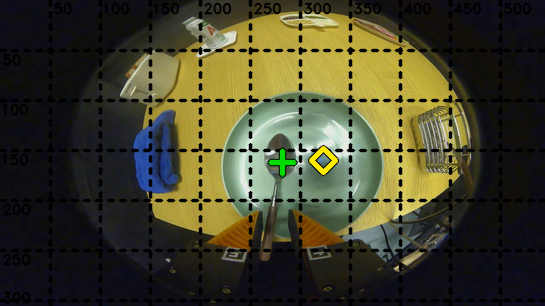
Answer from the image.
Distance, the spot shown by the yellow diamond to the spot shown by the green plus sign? Roughly 53 mm
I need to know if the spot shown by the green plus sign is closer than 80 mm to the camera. No
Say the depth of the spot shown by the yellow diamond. Roughly 168 mm
